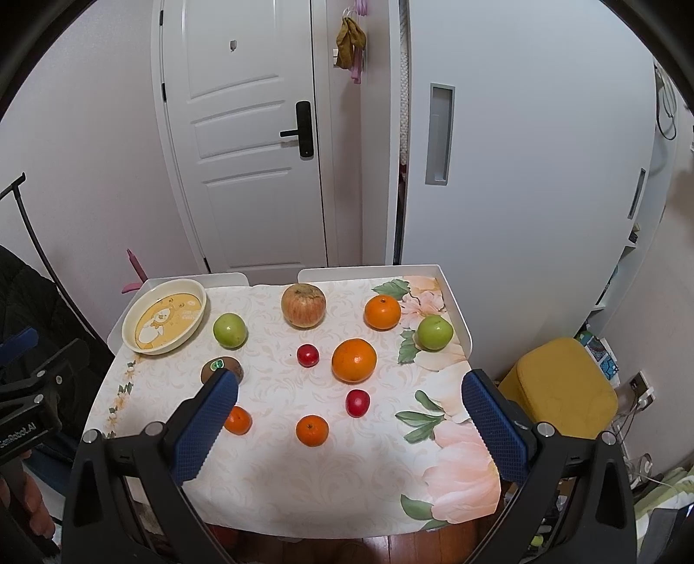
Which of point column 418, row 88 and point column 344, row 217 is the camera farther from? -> Comparing point column 418, row 88 with point column 344, row 217, the object at greater depth is point column 344, row 217.
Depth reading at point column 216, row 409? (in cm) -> Point column 216, row 409 lies at roughly 8.4 cm from the camera.
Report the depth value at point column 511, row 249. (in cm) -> Relative to the camera, point column 511, row 249 sits at a depth of 53.2 cm.
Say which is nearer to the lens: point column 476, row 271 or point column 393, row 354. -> The nearer to the camera, of point column 476, row 271 and point column 393, row 354, is point column 393, row 354.
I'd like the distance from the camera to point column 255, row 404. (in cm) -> The depth of point column 255, row 404 is 30.7 cm.
